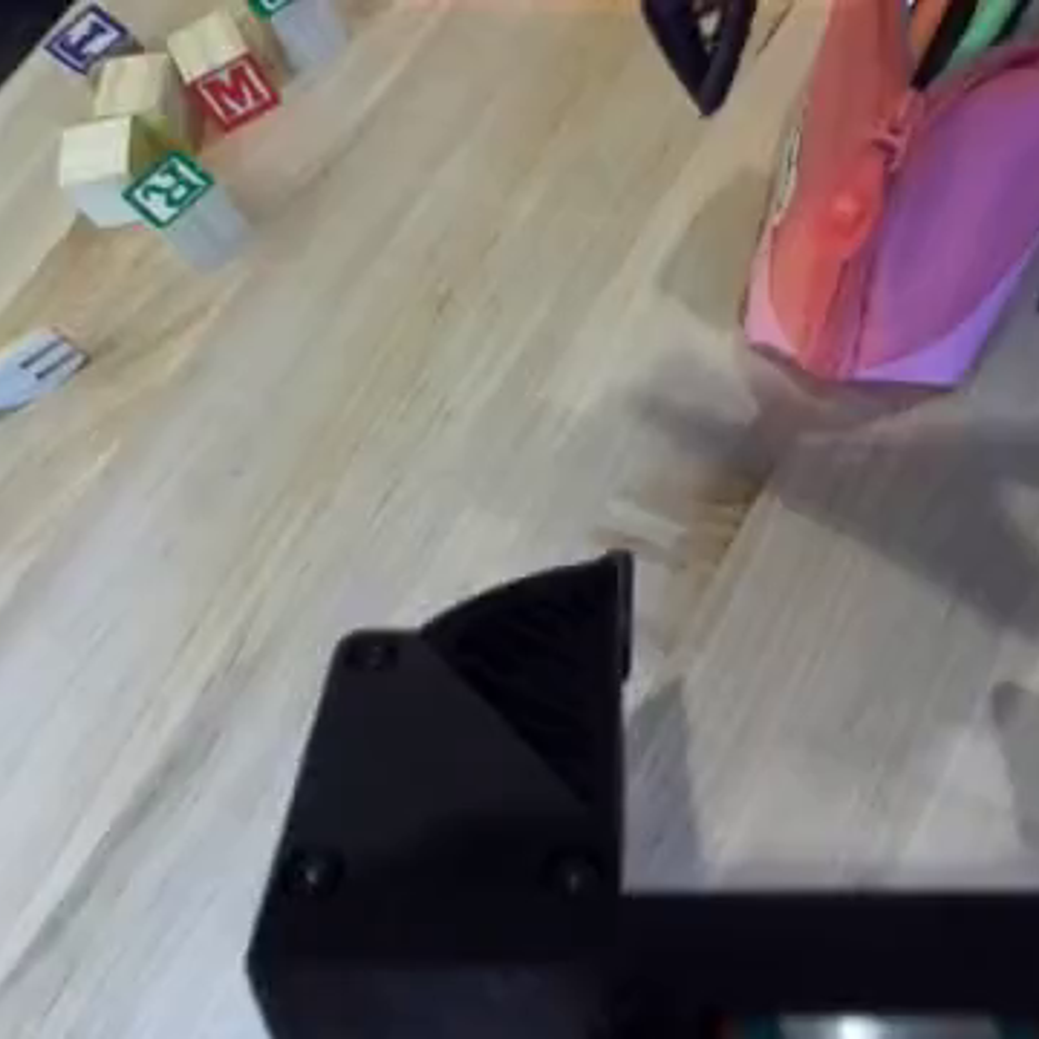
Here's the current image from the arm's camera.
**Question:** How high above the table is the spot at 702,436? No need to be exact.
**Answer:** 0.00m

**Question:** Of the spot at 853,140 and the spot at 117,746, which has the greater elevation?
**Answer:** The spot at 853,140

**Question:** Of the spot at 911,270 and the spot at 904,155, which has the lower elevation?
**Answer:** The spot at 911,270

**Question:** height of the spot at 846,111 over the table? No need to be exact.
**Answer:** 0.09m

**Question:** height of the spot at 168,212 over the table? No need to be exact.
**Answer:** 0.03m

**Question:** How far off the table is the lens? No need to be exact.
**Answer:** 0.33m

